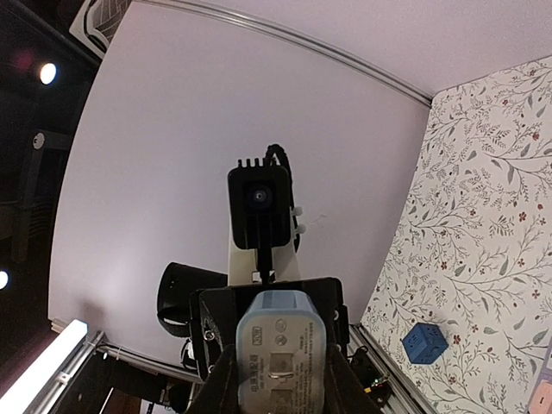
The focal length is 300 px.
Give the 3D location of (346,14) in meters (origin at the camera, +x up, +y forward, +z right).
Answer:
(0.431, 0.557, 0.155)

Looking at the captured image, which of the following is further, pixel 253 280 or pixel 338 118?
pixel 338 118

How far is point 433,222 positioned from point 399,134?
301 millimetres

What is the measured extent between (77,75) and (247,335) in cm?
295.4

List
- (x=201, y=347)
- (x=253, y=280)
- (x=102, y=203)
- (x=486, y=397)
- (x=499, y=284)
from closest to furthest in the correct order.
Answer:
(x=201, y=347)
(x=253, y=280)
(x=486, y=397)
(x=499, y=284)
(x=102, y=203)

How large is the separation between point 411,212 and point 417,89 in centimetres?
37.3

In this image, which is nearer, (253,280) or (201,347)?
(201,347)

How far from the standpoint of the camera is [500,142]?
1.529 ft

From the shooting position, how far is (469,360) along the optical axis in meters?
0.386

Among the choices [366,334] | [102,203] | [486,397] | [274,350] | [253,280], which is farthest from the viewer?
[366,334]

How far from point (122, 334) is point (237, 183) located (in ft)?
2.652

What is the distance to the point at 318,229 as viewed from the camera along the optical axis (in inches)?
31.23

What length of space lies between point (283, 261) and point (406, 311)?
555mm

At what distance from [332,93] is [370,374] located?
0.737 meters

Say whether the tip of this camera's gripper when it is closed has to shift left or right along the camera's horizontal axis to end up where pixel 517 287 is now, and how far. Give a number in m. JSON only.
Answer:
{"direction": "right", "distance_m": 0.383}

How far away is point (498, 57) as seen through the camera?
44.8cm

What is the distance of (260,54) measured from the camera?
28.23 inches

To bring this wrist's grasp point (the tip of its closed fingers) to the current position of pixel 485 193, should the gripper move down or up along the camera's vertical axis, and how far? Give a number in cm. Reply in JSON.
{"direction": "up", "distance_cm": 7.6}

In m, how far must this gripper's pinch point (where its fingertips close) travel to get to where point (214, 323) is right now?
0.054

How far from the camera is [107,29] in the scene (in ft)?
6.403

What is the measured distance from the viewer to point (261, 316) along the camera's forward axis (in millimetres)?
82

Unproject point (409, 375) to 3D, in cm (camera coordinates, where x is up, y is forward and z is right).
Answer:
(-36.2, 51.2, 28.0)

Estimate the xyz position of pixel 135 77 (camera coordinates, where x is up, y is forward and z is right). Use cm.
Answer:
(33.9, 66.9, -37.5)

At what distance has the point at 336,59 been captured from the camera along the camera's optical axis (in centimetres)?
74.2

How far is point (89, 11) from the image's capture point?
1.668m

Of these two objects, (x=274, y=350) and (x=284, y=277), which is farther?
(x=284, y=277)

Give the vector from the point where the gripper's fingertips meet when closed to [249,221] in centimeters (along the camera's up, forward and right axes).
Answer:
(4.3, 8.3, -1.8)
